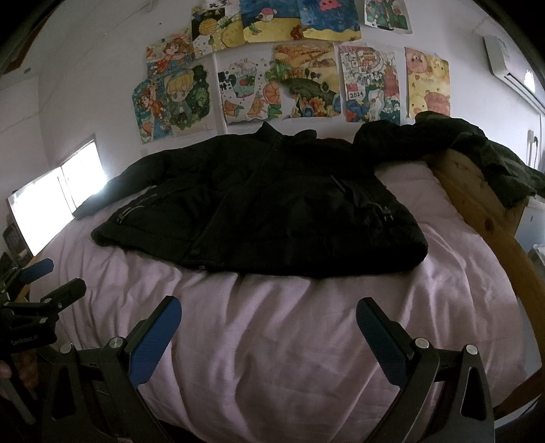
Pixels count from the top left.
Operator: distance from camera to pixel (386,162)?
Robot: 49.9 cm
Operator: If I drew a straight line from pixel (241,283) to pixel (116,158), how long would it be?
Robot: 137.8 cm
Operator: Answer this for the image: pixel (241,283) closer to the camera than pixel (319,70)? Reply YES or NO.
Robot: YES
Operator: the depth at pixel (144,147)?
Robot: 97.6 cm
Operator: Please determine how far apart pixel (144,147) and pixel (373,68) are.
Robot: 125.4 cm
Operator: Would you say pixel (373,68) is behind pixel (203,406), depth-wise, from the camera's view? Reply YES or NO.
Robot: YES
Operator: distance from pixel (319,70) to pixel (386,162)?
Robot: 52.2 cm
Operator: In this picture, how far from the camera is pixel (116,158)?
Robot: 103.5 cm
